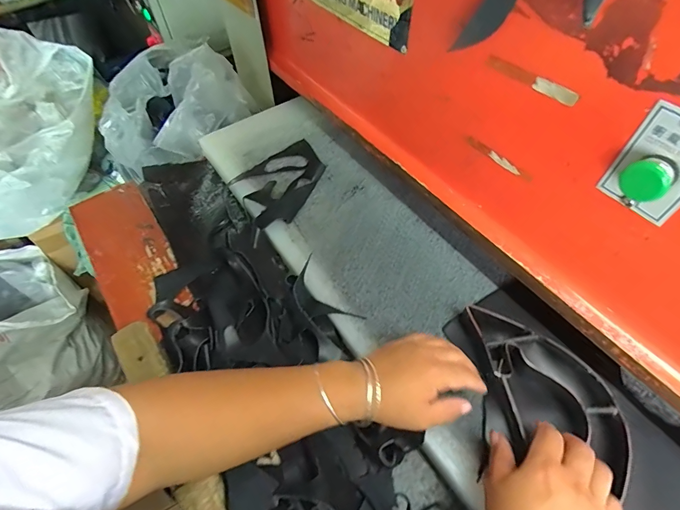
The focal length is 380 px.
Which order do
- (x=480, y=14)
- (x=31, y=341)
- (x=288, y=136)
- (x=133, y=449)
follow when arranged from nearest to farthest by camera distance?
(x=133, y=449), (x=480, y=14), (x=288, y=136), (x=31, y=341)

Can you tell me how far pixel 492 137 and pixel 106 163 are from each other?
1196 mm

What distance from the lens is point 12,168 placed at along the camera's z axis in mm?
841

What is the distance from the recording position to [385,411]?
0.356 metres

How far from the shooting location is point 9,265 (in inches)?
46.47

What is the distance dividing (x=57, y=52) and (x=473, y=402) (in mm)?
1133

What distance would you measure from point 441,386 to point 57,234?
1.238 meters

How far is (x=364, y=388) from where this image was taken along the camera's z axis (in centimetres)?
36.4

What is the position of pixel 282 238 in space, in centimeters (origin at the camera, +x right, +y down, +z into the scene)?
(-8.6, -2.5, 57.1)

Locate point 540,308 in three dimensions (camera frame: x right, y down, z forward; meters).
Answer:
(0.257, 0.069, 0.485)

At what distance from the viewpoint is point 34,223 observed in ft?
3.418

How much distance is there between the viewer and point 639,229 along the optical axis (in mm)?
340

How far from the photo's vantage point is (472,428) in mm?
412

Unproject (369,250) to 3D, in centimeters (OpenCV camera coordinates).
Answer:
(4.3, -0.6, 55.5)

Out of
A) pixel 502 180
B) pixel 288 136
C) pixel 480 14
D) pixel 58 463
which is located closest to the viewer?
pixel 58 463

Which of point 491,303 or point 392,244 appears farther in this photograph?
point 392,244

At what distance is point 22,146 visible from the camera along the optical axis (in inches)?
33.01

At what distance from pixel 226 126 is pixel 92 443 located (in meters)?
0.584

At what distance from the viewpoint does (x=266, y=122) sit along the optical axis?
28.10 inches

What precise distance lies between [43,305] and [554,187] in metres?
1.417

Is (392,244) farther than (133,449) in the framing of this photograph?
Yes

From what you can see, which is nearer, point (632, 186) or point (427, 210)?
point (632, 186)

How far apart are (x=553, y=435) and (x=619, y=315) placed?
15.7 centimetres
